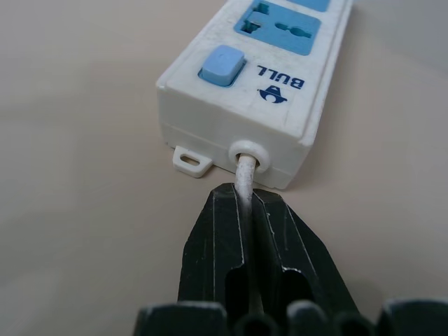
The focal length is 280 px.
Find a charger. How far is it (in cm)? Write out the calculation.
Location: (245, 90)
Endpoints: (175, 61), (323, 102)
Size in the image = √((323 − 175)² + (102 − 61)²) = 154 px
True size ≈ 5.8 cm
Distance from the camera = focal length × true size / size in the image = 280 × 5.8 / 154 = 10.5 cm
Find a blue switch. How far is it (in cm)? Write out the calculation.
Location: (225, 63)
Endpoints: (208, 56), (237, 75)
Size in the image = √((237 − 208)² + (75 − 56)²) = 35 px
True size ≈ 1.3 cm
Distance from the camera = focal length × true size / size in the image = 280 × 1.3 / 35 = 10.4 cm
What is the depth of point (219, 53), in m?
0.103
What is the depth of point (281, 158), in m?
0.100
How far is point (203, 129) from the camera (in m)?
0.104
